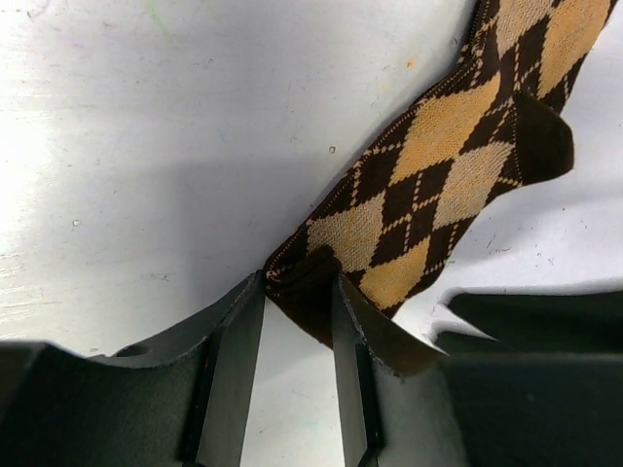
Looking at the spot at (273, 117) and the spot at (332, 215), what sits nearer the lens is the spot at (273, 117).
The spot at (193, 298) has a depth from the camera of 14.2 cm.
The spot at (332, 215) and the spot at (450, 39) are 8.1 cm apart.
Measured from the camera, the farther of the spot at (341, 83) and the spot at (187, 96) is the spot at (341, 83).
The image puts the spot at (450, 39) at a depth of 14.4 cm.
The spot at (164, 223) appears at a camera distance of 12.4 cm.
